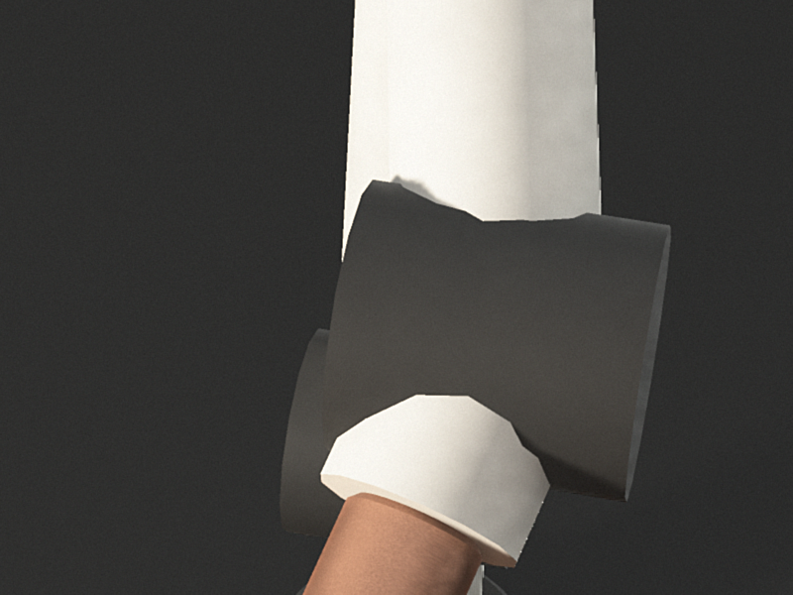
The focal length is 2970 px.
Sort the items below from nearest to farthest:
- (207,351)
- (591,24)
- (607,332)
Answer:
(607,332) < (591,24) < (207,351)

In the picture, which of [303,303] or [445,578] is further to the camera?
[303,303]

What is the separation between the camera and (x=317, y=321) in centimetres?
171.5

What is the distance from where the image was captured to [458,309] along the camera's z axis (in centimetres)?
99.6

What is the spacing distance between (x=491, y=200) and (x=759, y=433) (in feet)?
2.204

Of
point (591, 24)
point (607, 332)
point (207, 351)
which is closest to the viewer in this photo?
point (607, 332)

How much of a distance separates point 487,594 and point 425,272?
546 mm

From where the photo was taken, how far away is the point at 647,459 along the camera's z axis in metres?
1.642

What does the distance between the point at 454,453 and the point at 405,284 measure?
2.34 inches

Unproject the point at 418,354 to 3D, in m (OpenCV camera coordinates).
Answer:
(0.007, 0.019, 0.998)

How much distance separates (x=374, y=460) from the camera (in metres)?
1.001

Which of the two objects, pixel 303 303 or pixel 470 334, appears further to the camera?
pixel 303 303

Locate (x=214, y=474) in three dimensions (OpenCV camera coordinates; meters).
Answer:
(-0.099, 0.097, 1.625)

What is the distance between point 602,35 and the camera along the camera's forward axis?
1915 millimetres

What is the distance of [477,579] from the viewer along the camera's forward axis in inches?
56.74

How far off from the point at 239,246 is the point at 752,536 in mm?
362

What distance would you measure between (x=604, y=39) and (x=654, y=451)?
36.5 cm

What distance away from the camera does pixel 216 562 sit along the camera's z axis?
157.9 centimetres

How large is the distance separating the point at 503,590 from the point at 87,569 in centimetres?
22.3

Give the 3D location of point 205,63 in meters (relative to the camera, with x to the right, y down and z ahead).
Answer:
(-0.121, -0.148, 1.882)

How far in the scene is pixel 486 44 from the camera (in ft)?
3.398

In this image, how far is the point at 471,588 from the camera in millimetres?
1440

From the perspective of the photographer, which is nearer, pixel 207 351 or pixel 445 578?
pixel 445 578
